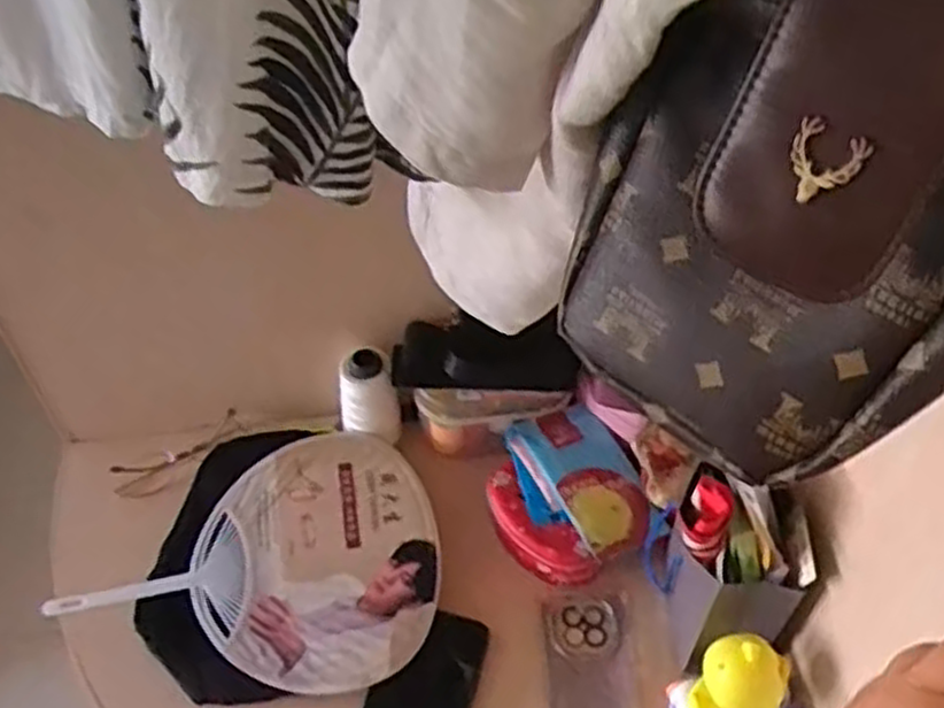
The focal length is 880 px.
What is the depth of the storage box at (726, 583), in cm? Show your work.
Edges: (699, 468), (698, 665)
Actual span ≈ 14.7 cm
Span in the image = √((699 − 698)² + (665 − 468)²) = 197 px
Distance from the camera = focal length × actual span / span in the image = 880 × 14.7 / 197 = 65.7 cm
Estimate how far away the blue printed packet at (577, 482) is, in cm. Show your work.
Edges: (540, 415), (634, 545)
Actual span ≈ 13.8 cm
Span in the image = √((634 − 540)² + (545 − 415)²) = 160 px
Distance from the camera = focal length × actual span / span in the image = 880 × 13.8 / 160 = 75.9 cm
